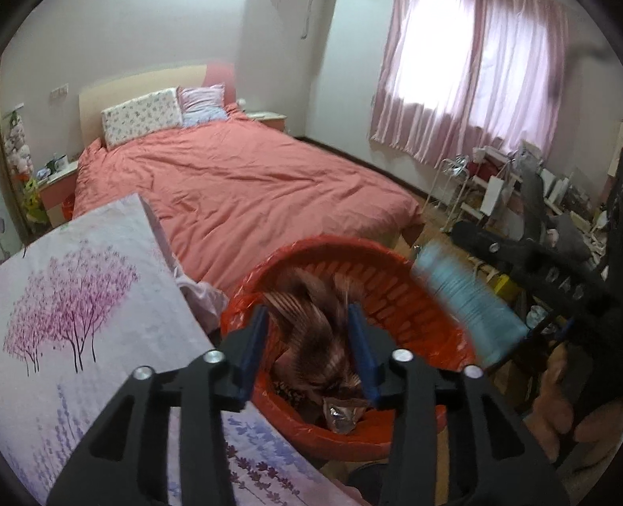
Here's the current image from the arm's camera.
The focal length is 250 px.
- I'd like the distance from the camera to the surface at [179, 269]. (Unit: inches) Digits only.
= 20.1
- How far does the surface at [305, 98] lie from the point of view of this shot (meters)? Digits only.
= 2.666
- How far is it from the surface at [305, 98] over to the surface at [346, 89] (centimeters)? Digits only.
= 58.9
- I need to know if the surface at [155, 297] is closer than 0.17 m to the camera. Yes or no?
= No
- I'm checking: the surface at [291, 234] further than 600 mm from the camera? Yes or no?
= Yes
